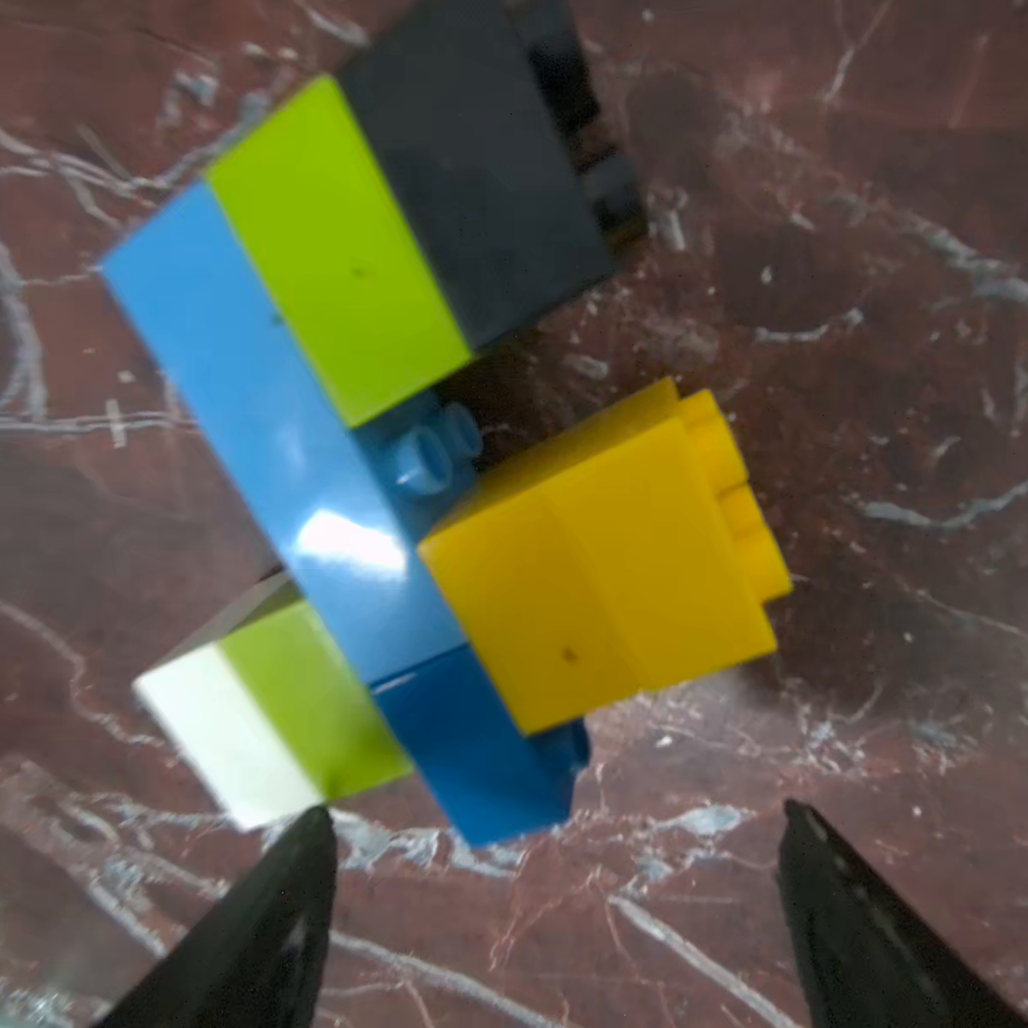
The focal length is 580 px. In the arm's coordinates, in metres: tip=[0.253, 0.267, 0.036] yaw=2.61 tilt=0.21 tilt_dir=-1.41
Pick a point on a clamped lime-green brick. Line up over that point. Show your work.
Clamped lime-green brick: at (303, 190)
Where the gripper would land: (579, 720)
Offset right in the image: about -0.032 m
Offset up in the image: about 0.090 m
Image right, in the arm's axes = (cos(yaw), sin(yaw)) = (cos(2.61), sin(2.61)) = (-0.862, 0.507)
Image up, in the arm's axes = (-sin(yaw), cos(yaw)) = (-0.507, -0.862)
Move = offset right * image right + offset up * image up = -0.032 * (-0.862, 0.507) + 0.090 * (-0.507, -0.862) = (-0.018, -0.094) m
Target = tip + move = (0.253, 0.267) + (-0.018, -0.094) = (0.235, 0.173) m
Distance to move = sqrt((-0.018)^2 + (-0.094)^2) = 0.096 m
Lined up already (within 0.02 m)? 0.096 >= 0.02, so no
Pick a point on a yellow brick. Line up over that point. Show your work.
Yellow brick: at (606, 565)
Where the gripper would land: (579, 720)
Offset right in the image: about 0.006 m
Offset up in the image: about 0.047 m
Image right, in the arm's axes = (cos(yaw), sin(yaw)) = (cos(2.61), sin(2.61)) = (-0.862, 0.507)
Image up, in the arm's axes = (-sin(yaw), cos(yaw)) = (-0.507, -0.862)
Move = offset right * image right + offset up * image up = 0.006 * (-0.862, 0.507) + 0.047 * (-0.507, -0.862) = (-0.029, -0.037) m
Target = tip + move = (0.253, 0.267) + (-0.029, -0.037) = (0.224, 0.230) m
Distance to move = sqrt((-0.029)^2 + (-0.037)^2) = 0.047 m
Lined up already (within 0.02 m)? 0.047 >= 0.02, so no
